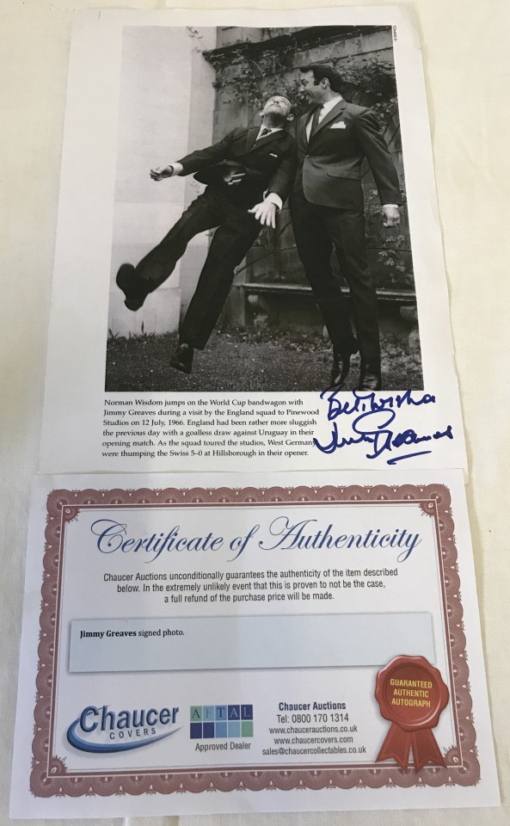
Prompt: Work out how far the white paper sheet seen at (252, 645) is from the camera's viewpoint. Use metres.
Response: 0.361 metres

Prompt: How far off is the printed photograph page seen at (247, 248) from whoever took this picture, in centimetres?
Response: 41.0 centimetres

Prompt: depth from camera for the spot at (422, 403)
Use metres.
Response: 0.395 metres

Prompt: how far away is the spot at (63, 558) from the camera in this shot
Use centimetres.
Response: 37.1 centimetres

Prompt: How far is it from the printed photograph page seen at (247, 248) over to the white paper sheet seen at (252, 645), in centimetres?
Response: 20.4 centimetres

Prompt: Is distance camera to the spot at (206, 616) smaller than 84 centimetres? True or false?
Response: true

